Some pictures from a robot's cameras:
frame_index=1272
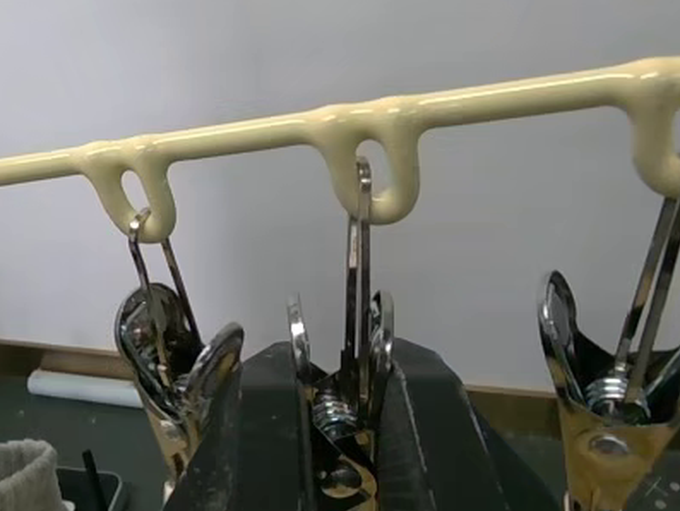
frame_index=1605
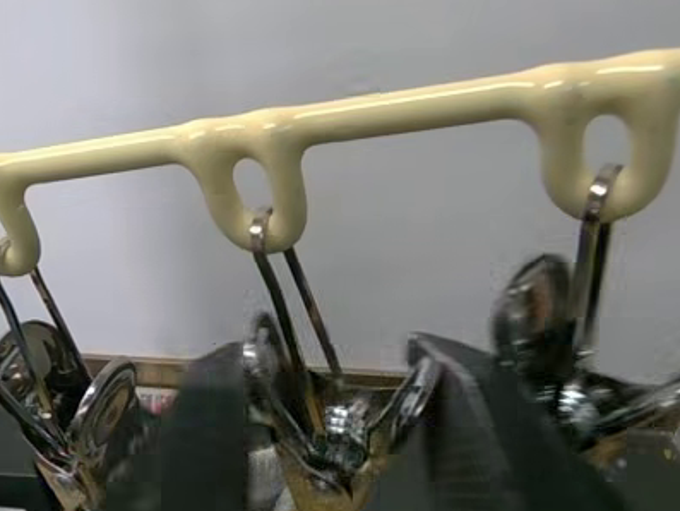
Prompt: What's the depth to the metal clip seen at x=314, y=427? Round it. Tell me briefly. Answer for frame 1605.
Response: Close to 10 cm.

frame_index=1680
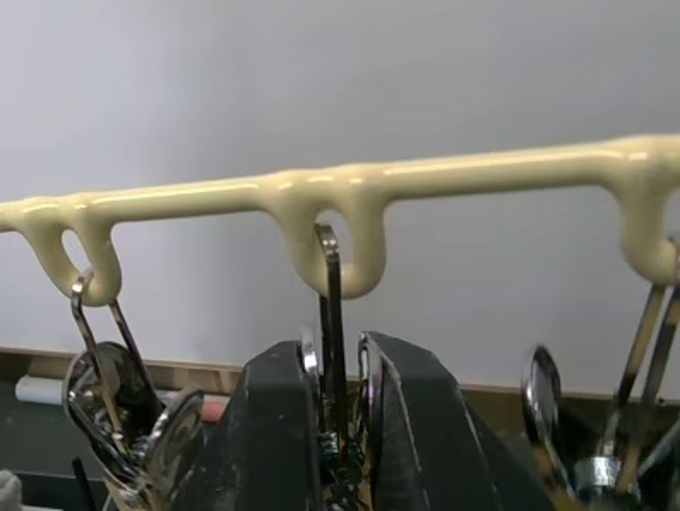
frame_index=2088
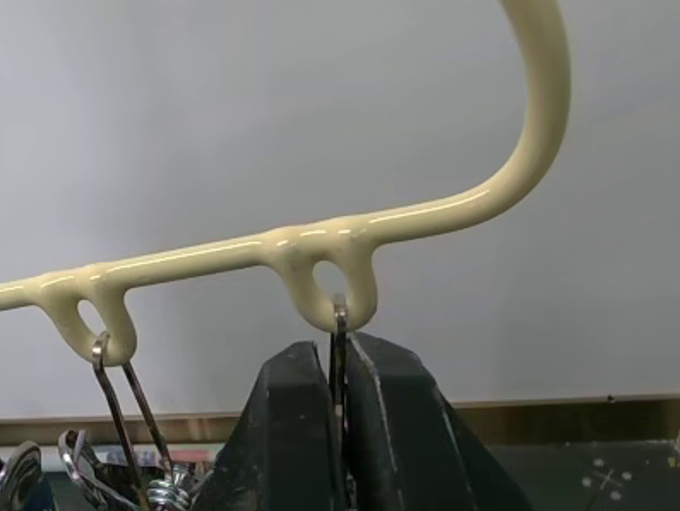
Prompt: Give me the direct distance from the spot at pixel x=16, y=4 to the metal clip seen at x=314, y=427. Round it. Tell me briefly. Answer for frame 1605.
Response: Looks like 81 cm.

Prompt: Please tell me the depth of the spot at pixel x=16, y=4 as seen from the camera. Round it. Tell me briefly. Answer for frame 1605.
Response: I'd estimate 75 cm.

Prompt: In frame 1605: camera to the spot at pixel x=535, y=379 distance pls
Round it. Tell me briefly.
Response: 10 cm, roughly.

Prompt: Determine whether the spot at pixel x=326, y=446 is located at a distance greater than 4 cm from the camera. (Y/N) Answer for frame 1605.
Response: Y

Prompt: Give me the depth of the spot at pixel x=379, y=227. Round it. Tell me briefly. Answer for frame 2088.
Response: Looks like 11 cm.

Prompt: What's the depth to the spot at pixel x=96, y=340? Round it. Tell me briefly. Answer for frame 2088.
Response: Looks like 14 cm.

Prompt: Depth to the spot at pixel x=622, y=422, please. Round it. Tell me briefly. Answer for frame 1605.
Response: Estimated at 10 cm.

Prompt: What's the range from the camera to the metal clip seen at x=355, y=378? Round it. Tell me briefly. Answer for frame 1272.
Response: It's about 10 cm away.

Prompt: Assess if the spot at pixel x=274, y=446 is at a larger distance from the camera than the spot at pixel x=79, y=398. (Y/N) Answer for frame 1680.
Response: N

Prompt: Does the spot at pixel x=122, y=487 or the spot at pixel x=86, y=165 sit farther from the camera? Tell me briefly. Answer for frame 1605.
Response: The spot at pixel x=86, y=165, it's more distant.

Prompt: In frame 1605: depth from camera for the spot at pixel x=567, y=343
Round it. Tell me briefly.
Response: 10 cm from the camera.

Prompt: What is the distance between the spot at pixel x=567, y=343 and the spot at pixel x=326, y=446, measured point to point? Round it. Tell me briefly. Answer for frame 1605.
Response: I'd say 4 cm.

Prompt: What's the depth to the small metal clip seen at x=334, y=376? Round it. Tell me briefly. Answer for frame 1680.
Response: Roughly 10 cm from the viewpoint.

